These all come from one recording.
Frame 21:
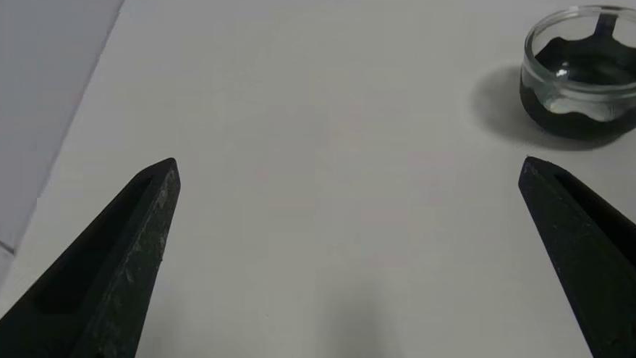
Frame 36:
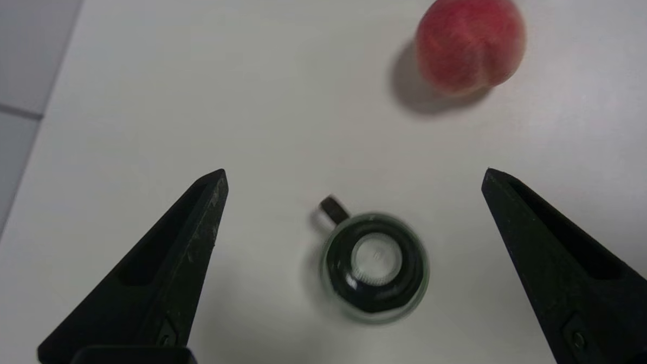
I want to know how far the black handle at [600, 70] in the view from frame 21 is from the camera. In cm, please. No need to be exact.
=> 29 cm
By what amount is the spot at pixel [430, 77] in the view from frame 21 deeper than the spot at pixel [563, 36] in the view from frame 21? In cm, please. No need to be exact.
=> 6 cm
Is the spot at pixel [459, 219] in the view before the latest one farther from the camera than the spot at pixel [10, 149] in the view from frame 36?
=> no
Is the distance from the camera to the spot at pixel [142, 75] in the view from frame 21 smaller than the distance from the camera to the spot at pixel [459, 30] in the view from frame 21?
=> no
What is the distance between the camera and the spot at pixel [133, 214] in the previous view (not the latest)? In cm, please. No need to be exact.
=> 10 cm
